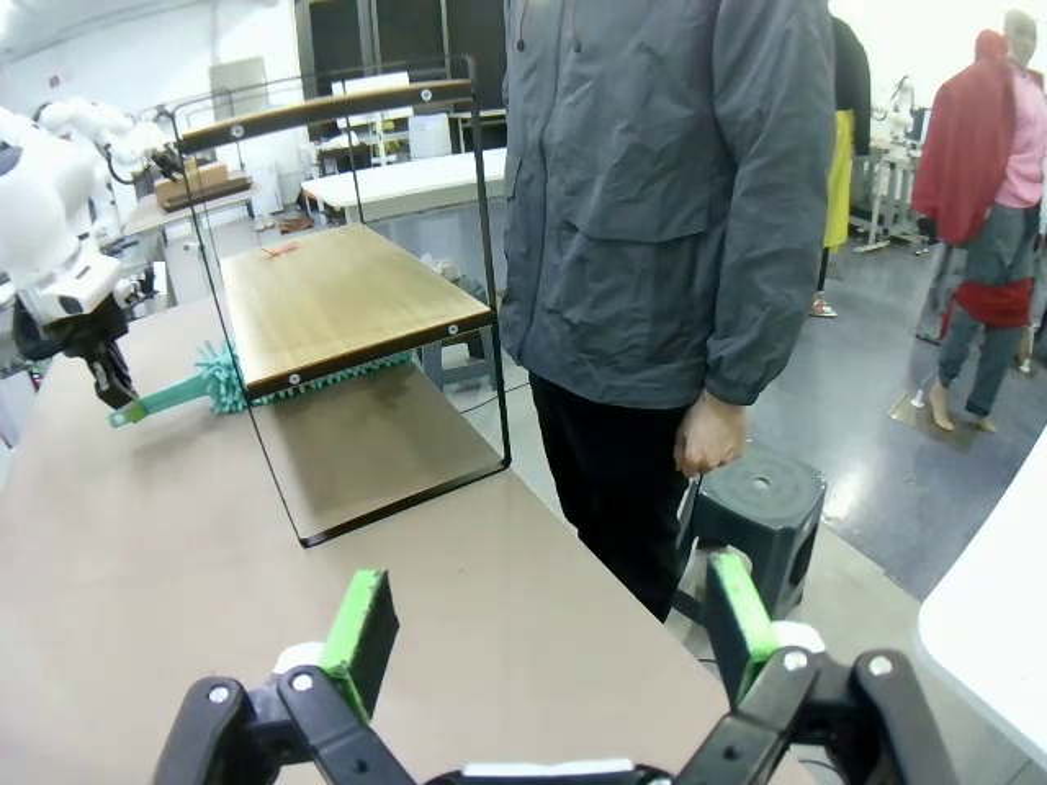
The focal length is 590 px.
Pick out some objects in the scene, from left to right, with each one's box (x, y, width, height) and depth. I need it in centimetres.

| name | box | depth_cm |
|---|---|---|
| white table | [0, 301, 728, 484] | 46.2 |
| white table | [123, 183, 139, 53] | 202.6 |
| cardboard box | [154, 162, 75, 42] | 217.6 |
| cardboard box | [159, 173, 93, 40] | 210.8 |
| white table | [303, 149, 203, 72] | 178.9 |
| dark grey plastic stool | [417, 327, 77, 62] | 248.5 |
| dark grey plastic stool | [674, 443, 152, 180] | 108.5 |
| mannequin | [810, 18, 62, 299] | 212.8 |
| mannequin | [913, 11, 134, 421] | 139.4 |
| red jacket | [913, 31, 103, 214] | 137.3 |

